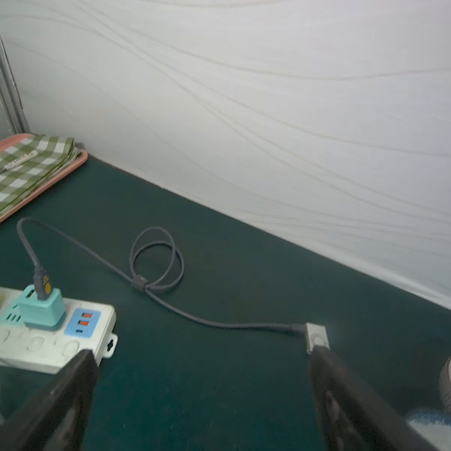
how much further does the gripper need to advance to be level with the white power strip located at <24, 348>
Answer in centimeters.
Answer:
14.1 centimeters.
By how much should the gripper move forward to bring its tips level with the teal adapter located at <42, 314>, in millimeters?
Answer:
158 millimeters.
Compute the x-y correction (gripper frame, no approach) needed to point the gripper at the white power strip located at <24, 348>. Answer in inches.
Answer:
8.3 inches to the left, 6.8 inches down.
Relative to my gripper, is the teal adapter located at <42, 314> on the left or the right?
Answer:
Left.
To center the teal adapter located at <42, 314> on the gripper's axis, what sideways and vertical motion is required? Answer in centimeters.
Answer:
19.0 centimeters to the left, 13.9 centimeters down.
